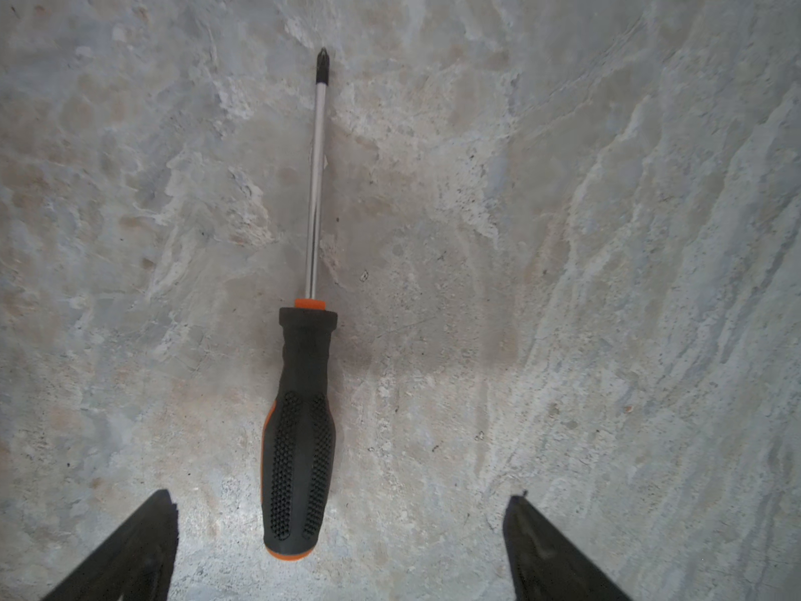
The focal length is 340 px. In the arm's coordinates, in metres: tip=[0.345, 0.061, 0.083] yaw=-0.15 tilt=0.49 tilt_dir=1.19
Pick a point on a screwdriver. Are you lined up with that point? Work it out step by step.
Screwdriver: at (305, 416)
Where the gripper would land: (353, 426)
Offset right in the picture ≈ -0.021 m
Offset up in the picture ≈ 0.012 m
Picture right, in the arm's axes = (cos(yaw), sin(yaw)) = (cos(-0.15), sin(-0.15)) = (0.989, -0.149)
Picture up, in the arm's axes = (-sin(yaw), cos(yaw)) = (0.149, 0.989)
Move = offset right · picture right + offset up · picture up = -0.021 · (0.989, -0.149) + 0.012 · (0.149, 0.989) = (-0.019, 0.015) m
Target = tip + move = (0.345, 0.061) + (-0.019, 0.015) = (0.326, 0.076) m
Distance to move = √((-0.019)² + 0.015²) = 0.024 m
Lined up (within 0.02 m)? 0.024 ≥ 0.02, so no
